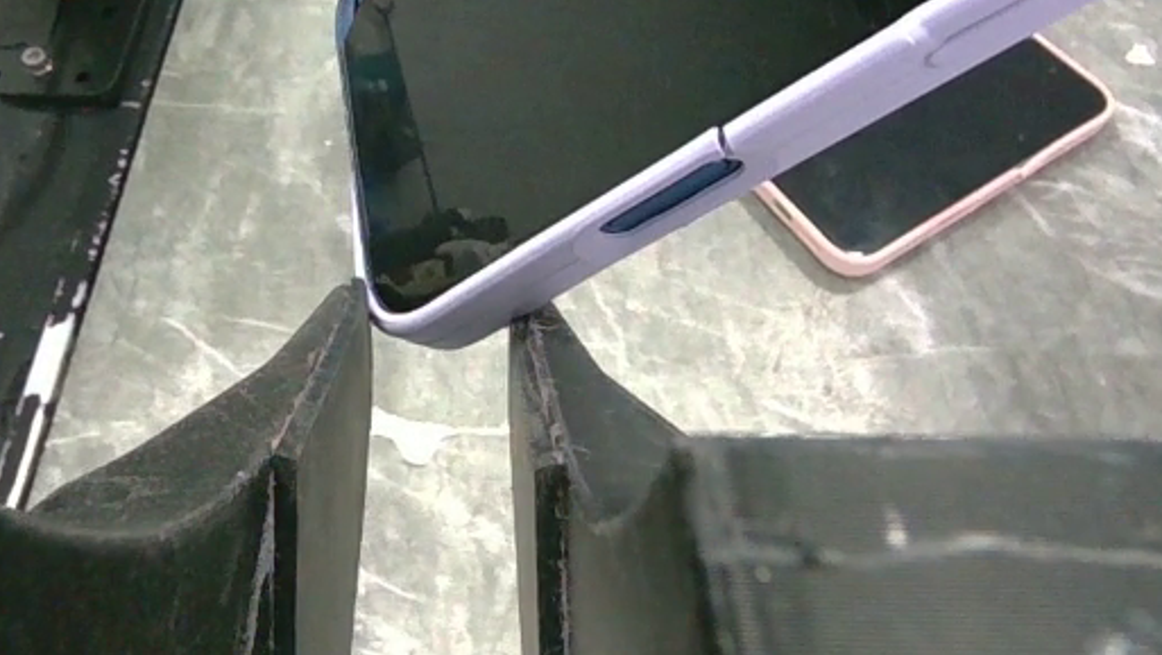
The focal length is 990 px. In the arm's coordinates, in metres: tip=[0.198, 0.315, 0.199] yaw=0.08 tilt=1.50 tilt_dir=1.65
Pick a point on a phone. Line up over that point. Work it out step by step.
Phone: pixel (945, 152)
Going straight down, the gripper lands at: (448, 316)
Error right in the image: about 0.182 m
Error up in the image: about 0.168 m
Image right, in the arm's axes = (cos(yaw), sin(yaw)) = (cos(0.08), sin(0.08)) = (0.997, 0.080)
Image up, in the arm's axes = (-sin(yaw), cos(yaw)) = (-0.080, 0.997)
Move = error right * image right + error up * image up = 0.182 * (0.997, 0.080) + 0.168 * (-0.080, 0.997) = (0.168, 0.182) m
Target = tip + move = (0.198, 0.315) + (0.168, 0.182) = (0.366, 0.497) m
Length of the move = sqrt(0.168^2 + 0.182^2) = 0.248 m
Lined up before the move (within 0.02 m)? 0.248 >= 0.02, so no
